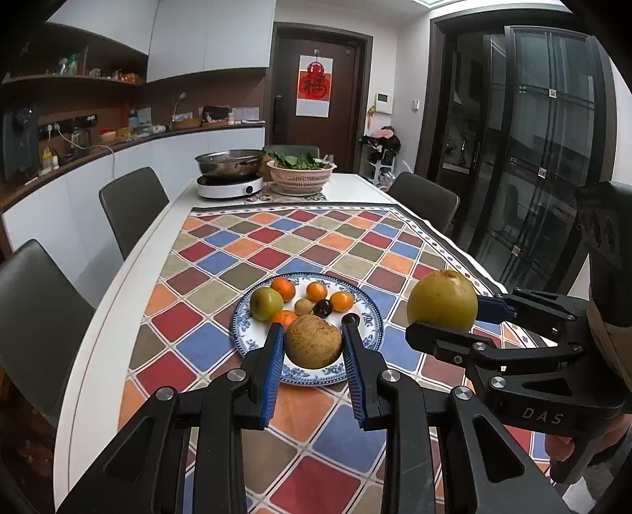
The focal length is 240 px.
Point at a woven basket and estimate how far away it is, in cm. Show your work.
Location: (299, 182)
Endpoints: (271, 177), (328, 180)
Span in pixels = sqrt((328 - 271)^2 + (180 - 177)^2) = 57 px
Actual span: about 19.8 cm
Depth = focal length * actual span / span in pixels = 240 * 19.8 / 57 = 83.4 cm
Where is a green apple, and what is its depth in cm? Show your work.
Location: (266, 302)
Endpoints: (250, 313), (278, 292)
Span in pixels = sqrt((278 - 250)^2 + (313 - 292)^2) = 35 px
Actual span: about 4.9 cm
Depth = focal length * actual span / span in pixels = 240 * 4.9 / 35 = 33.6 cm
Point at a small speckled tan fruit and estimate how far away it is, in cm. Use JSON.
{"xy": [312, 345], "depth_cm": 10.2}
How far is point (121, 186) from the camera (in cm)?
62.5
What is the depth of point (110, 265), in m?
0.92
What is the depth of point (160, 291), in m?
0.38
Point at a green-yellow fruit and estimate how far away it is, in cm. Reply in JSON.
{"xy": [444, 299], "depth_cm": 12.0}
